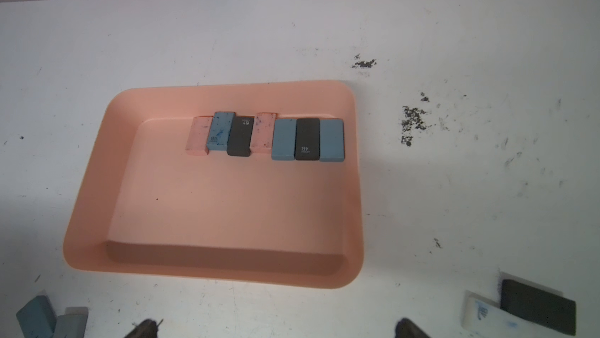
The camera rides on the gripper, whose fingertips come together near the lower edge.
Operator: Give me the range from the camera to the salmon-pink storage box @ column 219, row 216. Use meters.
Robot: 0.25 m
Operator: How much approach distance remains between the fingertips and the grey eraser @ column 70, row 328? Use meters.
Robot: 0.09 m
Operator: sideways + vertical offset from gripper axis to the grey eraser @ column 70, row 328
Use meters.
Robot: 0.20 m left and 0.12 m down
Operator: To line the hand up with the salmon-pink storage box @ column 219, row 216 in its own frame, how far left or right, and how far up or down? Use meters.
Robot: 0.06 m left and 0.04 m down
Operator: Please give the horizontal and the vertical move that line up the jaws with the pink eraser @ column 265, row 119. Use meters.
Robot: 0.01 m left and 0.04 m up
